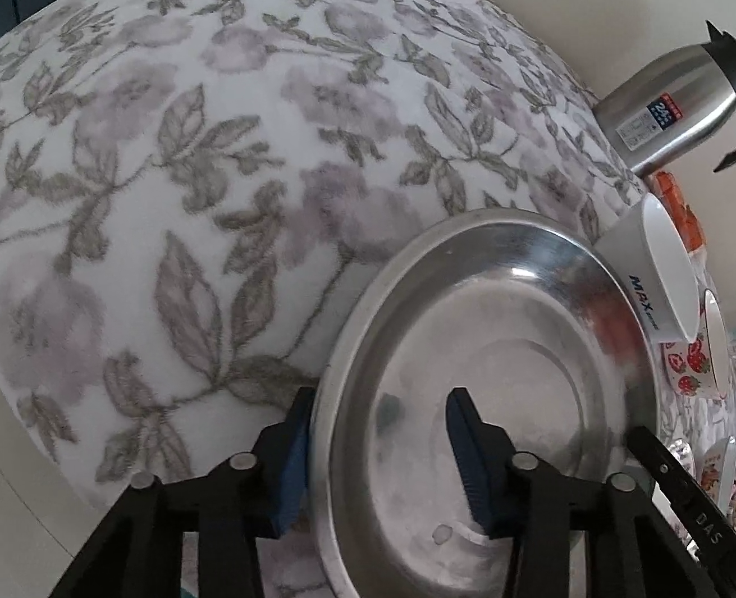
(1) Between the point at [257, 220] and the large steel plate at [522, 361], which is nearer the lens?
Solution: the point at [257, 220]
(2) Measure the large steel plate at [522, 361] to the cloth at [157, 176], straight line.
Solution: 20.9cm
(3) Say whether the point at [97, 380] sits closer to the lens than the cloth at [157, 176] does. Write 1 for yes and 0 for no.
Solution: 1
